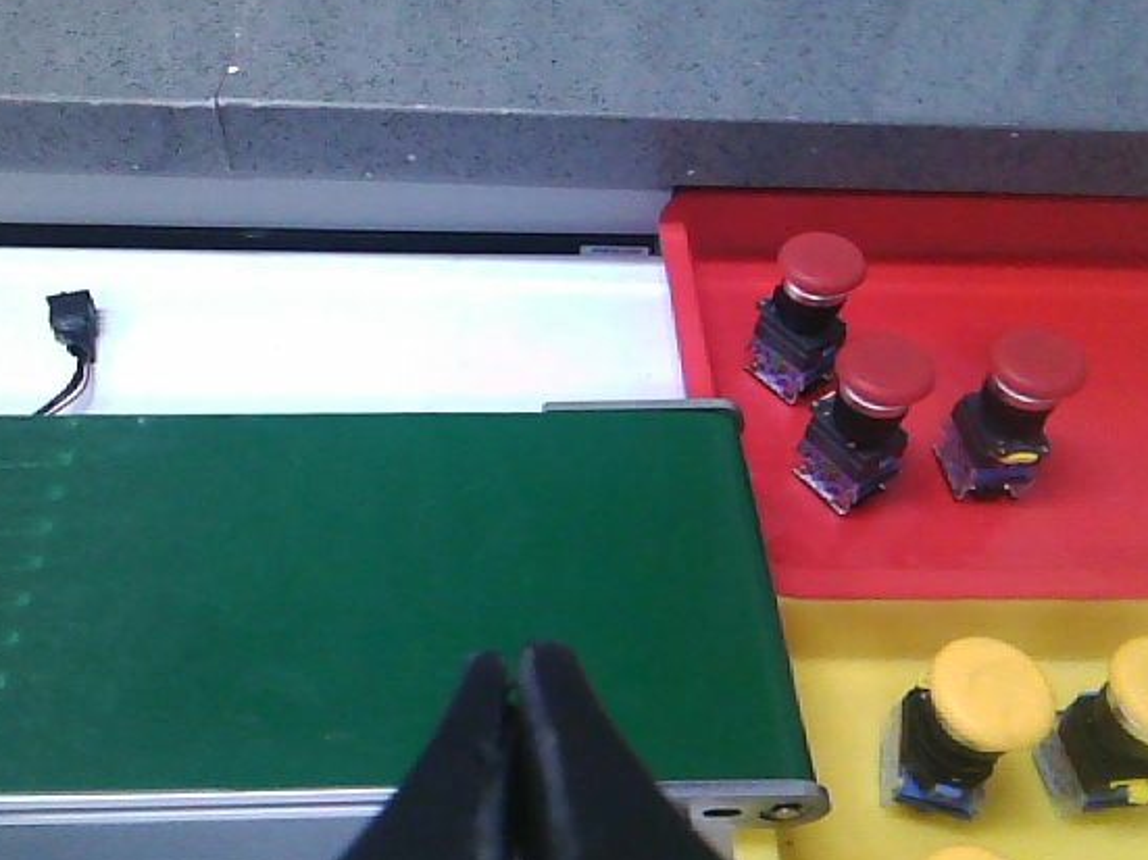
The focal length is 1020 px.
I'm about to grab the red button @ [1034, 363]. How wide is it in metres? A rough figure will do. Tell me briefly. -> About 0.04 m.
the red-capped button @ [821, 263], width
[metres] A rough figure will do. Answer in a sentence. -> I'd put it at 0.04 m.
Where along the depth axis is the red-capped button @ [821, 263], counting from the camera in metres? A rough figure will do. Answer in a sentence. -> The camera is 0.44 m from the red-capped button @ [821, 263].
